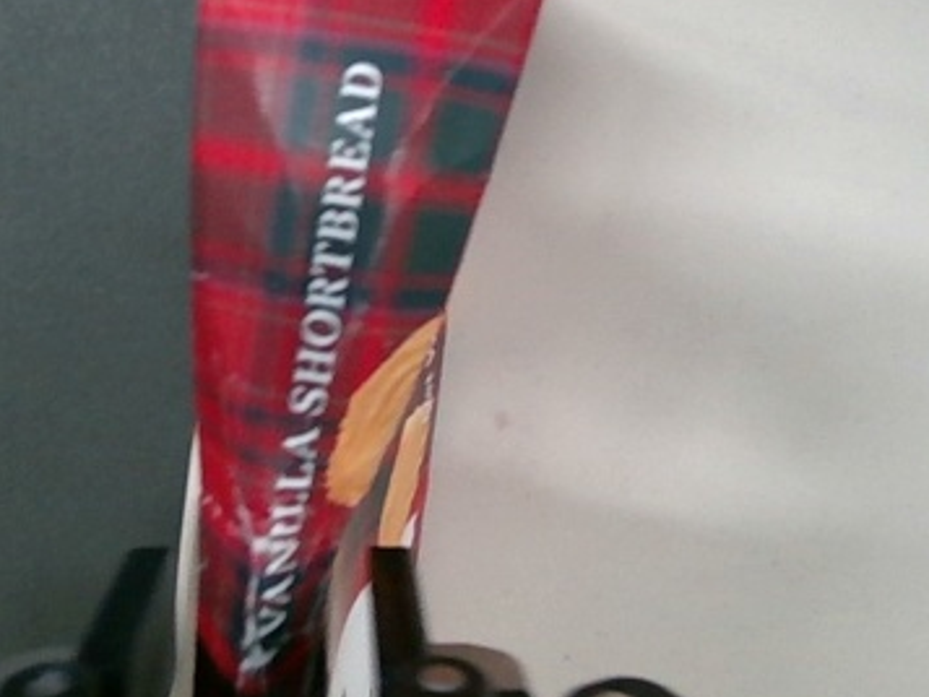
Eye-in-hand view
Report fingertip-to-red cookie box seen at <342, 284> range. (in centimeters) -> 7.2 centimetres
